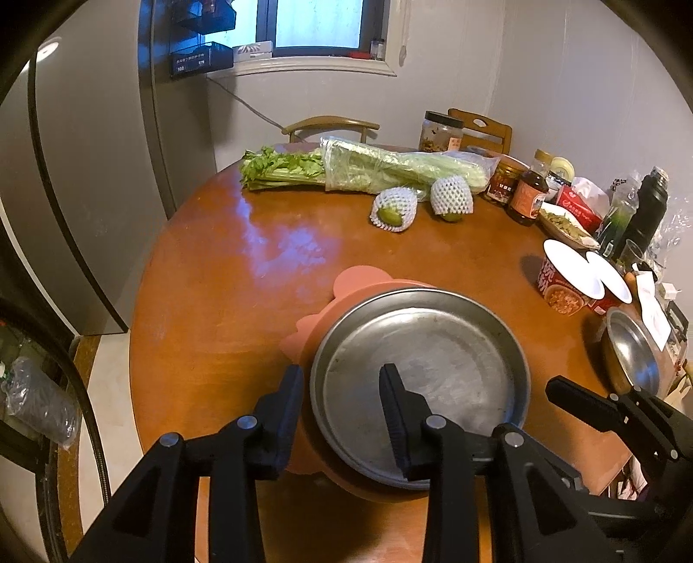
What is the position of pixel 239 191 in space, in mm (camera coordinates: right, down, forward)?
(-173, -183, 387)

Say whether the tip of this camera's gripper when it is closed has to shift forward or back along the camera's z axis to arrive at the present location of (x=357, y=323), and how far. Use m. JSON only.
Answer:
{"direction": "forward", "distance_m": 0.061}

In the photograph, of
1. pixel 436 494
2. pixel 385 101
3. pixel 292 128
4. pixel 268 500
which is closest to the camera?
pixel 436 494

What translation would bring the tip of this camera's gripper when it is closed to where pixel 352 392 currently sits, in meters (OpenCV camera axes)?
(0.006, 0.024, 0.036)

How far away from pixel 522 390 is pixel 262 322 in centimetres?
20.3

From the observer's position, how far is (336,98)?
1020 millimetres

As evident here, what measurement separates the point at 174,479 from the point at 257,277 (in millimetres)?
222

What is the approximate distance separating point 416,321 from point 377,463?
10.6cm

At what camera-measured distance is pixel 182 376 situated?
176 mm

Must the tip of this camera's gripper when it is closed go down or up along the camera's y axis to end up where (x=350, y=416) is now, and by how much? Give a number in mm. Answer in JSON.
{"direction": "down", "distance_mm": 36}

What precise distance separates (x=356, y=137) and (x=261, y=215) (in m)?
1.132

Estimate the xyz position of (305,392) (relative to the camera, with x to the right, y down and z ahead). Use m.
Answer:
(-0.023, 0.054, 0.153)

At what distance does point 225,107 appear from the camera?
91.1 cm

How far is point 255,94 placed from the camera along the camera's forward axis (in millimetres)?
910

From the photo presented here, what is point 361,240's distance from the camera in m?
0.310

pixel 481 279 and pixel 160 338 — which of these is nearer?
pixel 160 338

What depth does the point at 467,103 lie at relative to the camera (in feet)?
3.547

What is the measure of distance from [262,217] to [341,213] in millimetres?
107

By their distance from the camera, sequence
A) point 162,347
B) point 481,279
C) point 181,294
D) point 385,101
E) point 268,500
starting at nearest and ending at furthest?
1. point 268,500
2. point 162,347
3. point 181,294
4. point 481,279
5. point 385,101

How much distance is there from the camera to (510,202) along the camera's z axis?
41.1 cm

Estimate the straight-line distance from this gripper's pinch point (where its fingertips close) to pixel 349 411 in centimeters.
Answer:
4.3

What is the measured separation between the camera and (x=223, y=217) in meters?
0.331

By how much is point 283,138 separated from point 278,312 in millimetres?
1249

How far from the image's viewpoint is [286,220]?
1.079 feet

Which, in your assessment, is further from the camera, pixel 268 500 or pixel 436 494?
pixel 268 500

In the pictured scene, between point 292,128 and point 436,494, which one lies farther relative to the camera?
point 292,128

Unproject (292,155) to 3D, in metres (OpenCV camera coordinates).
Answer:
(-0.076, -0.218, 0.346)
